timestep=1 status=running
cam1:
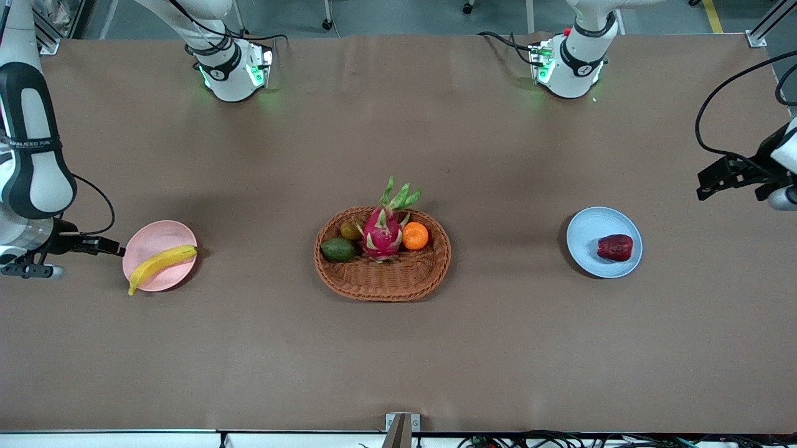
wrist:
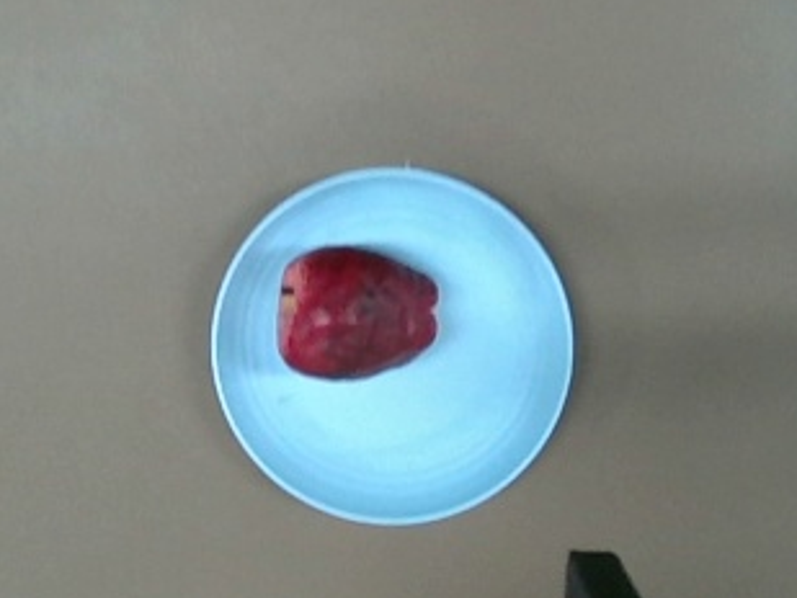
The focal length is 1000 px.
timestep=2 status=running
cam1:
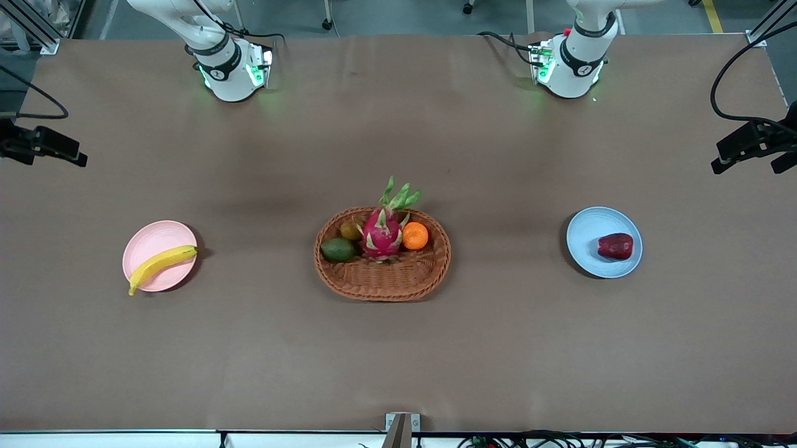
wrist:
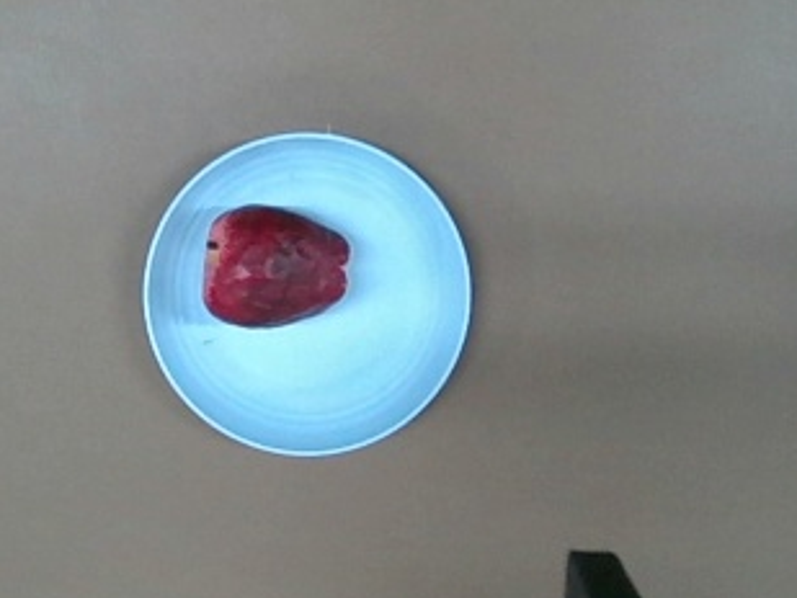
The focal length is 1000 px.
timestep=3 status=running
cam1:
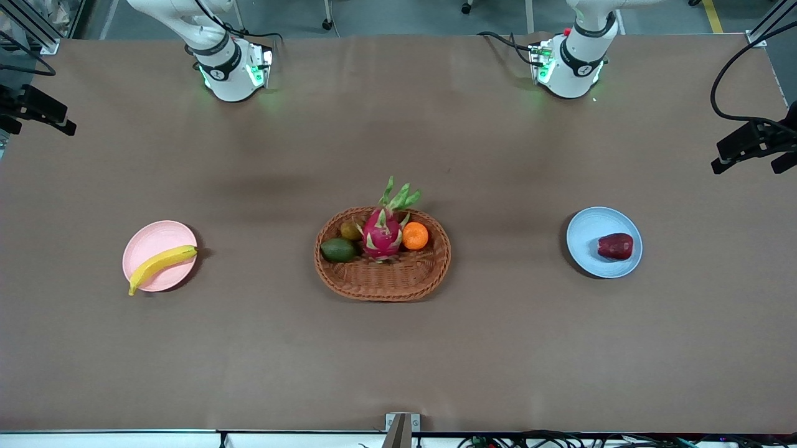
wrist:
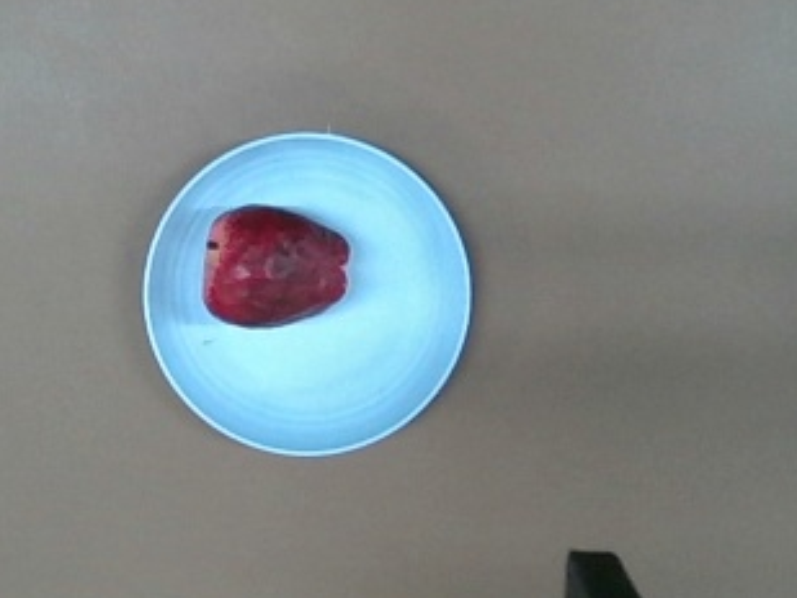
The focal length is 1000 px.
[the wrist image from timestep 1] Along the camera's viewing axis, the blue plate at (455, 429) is 57 centimetres out.
